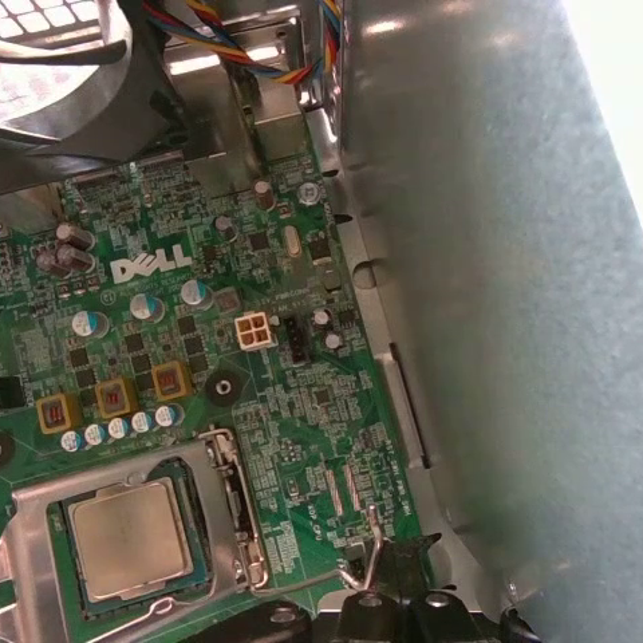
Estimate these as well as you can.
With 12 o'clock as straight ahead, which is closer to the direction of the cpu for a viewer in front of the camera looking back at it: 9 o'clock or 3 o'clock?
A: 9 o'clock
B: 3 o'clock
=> B
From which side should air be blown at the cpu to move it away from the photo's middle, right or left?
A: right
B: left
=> A
